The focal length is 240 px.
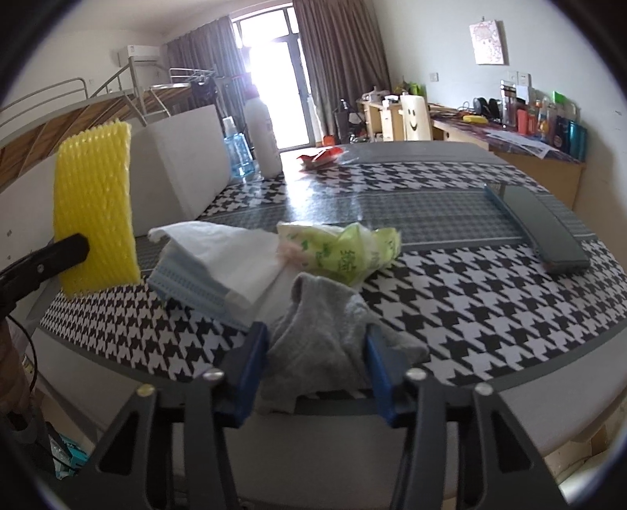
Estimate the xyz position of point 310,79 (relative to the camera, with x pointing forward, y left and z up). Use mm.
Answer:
(2777, 53, 2799)

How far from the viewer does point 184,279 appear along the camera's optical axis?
139mm

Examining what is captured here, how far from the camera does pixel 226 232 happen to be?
0.500 ft

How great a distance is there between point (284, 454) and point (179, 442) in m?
0.066

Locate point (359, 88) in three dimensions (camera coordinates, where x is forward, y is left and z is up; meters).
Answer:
(2.824, -0.680, 2.671)

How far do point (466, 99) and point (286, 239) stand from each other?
1866 mm

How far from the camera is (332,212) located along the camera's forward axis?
0.257 meters

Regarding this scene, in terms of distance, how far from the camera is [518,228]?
178 millimetres

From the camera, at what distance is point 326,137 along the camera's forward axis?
10.036ft

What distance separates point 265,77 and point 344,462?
421.8 cm

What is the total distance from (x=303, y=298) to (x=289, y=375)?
38mm

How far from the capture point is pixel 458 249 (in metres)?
0.178

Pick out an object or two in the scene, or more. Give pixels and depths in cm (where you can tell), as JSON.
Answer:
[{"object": "red wrapper", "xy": [319, 158], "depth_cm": 37.3}, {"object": "blue bottle", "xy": [237, 152], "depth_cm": 41.9}, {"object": "blue face mask", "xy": [188, 282], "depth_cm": 13.9}, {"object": "green printed wipes pack", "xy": [341, 250], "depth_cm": 15.9}, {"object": "white tissue", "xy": [231, 250], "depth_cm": 14.2}, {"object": "dark flat case", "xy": [541, 227]}]

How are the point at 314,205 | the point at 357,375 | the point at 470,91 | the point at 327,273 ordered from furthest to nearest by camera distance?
the point at 470,91 > the point at 314,205 > the point at 327,273 > the point at 357,375

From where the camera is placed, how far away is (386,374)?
0.077 m

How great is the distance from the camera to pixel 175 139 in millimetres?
259

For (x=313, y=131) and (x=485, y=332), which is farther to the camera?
(x=313, y=131)
